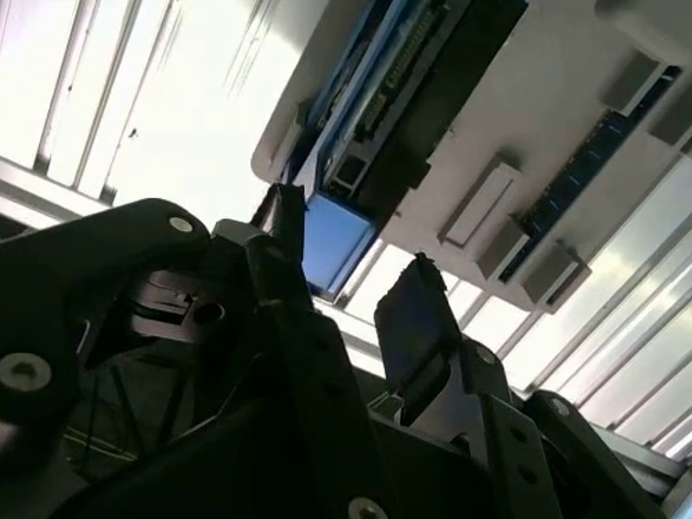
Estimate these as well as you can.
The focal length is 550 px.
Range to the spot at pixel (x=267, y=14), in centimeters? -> About 27.9 cm.
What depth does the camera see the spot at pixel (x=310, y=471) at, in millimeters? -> About 65 mm.
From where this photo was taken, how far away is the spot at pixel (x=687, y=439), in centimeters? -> About 43.5 cm.
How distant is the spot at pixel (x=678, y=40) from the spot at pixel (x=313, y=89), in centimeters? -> About 17.8 cm.
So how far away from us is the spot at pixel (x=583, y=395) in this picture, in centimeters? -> About 41.0 cm.
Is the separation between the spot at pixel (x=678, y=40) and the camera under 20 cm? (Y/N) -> Y.
